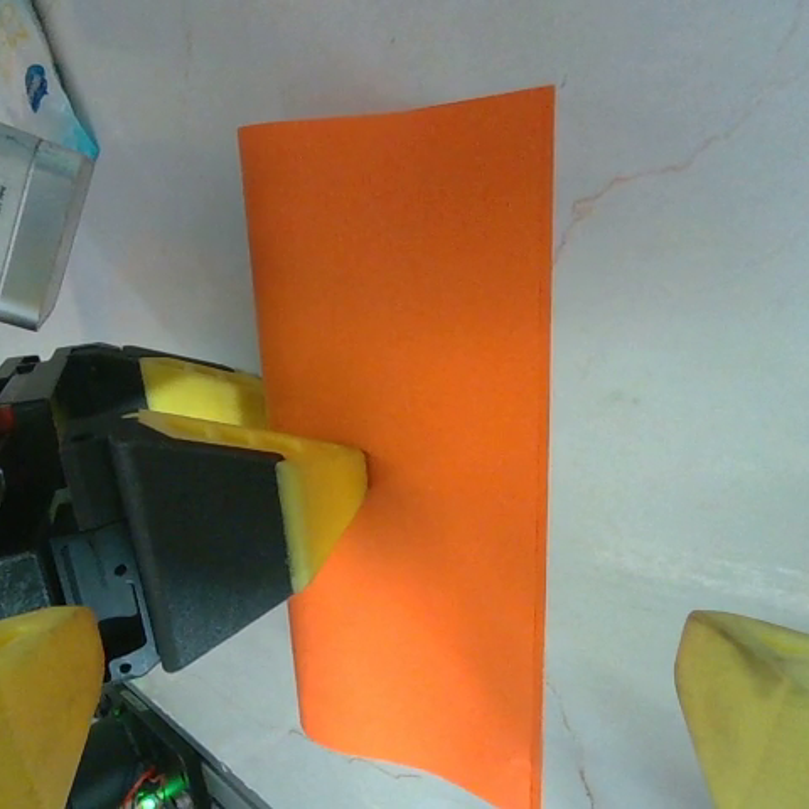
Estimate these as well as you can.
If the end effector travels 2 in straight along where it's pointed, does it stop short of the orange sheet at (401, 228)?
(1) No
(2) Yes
(2) Yes
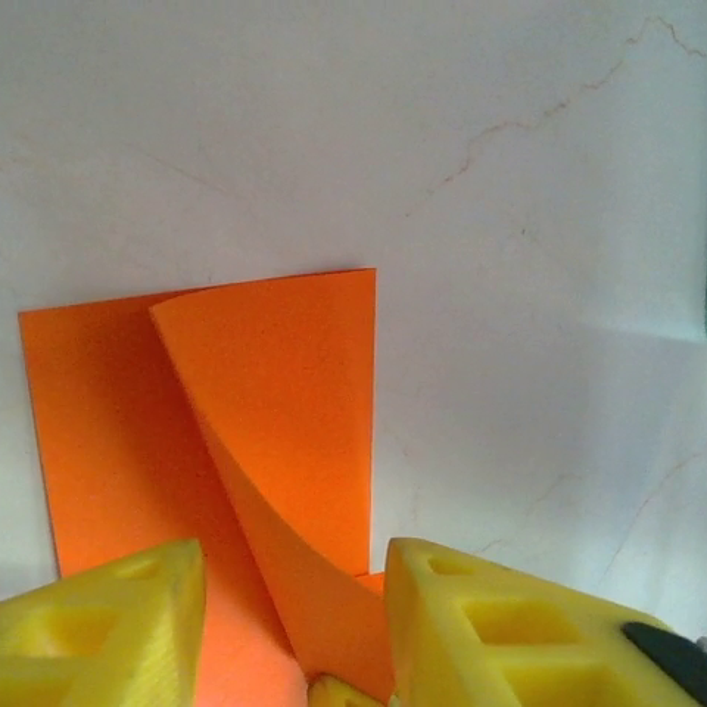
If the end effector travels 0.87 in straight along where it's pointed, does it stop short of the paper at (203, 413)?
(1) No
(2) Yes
(2) Yes
